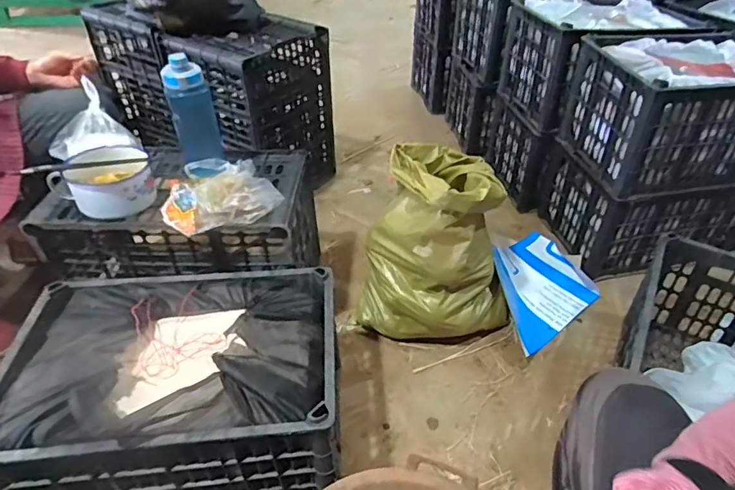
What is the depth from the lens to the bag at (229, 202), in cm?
101.1
